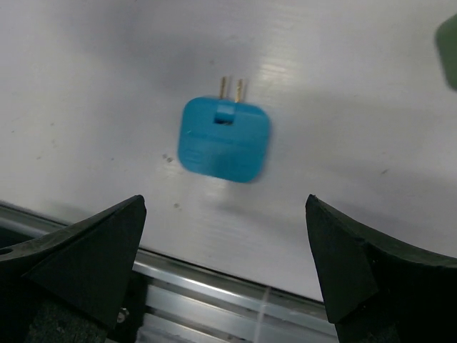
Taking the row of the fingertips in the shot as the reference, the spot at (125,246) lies below it.
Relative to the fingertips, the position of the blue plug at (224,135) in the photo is higher.
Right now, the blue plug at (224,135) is 7.1 centimeters from the gripper tips.
